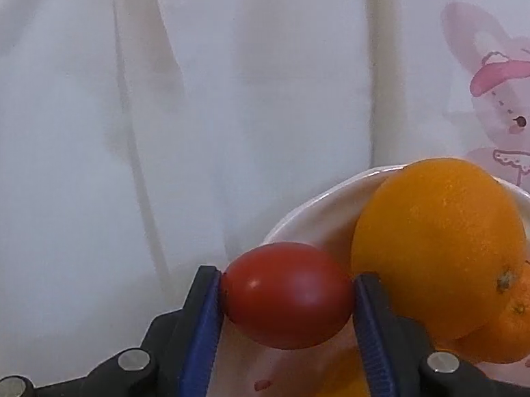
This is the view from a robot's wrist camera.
From the image, the width of the red tomato @ (285, 293) is estimated at 3.5 cm.
The direct distance between the red tomato @ (285, 293) and the big orange @ (441, 234) works out to 4.8 cm.
